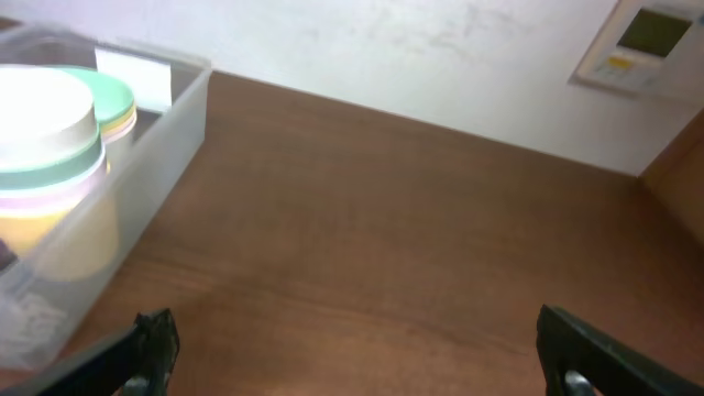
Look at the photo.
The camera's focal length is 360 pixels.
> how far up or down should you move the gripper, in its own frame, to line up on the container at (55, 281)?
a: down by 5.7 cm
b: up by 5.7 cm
a
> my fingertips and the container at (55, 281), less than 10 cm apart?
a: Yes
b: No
b
